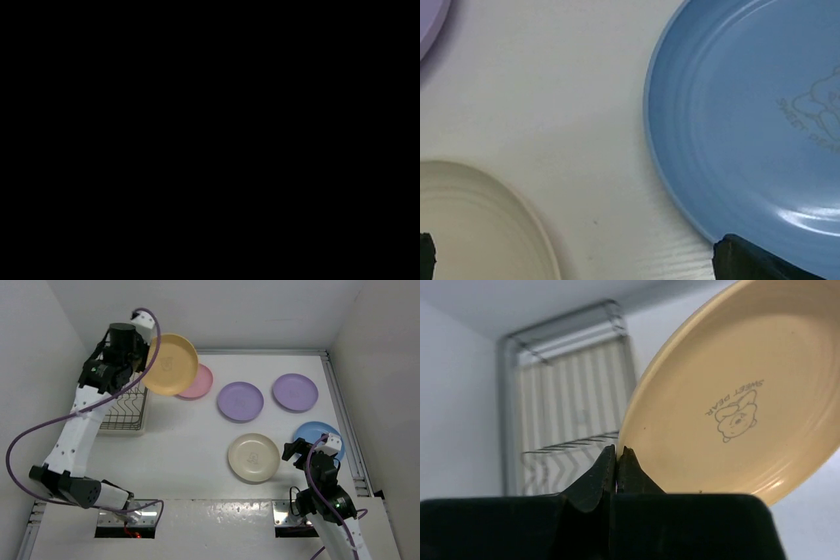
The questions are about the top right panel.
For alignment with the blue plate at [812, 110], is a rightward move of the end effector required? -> yep
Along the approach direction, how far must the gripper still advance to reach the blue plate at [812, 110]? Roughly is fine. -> 106mm
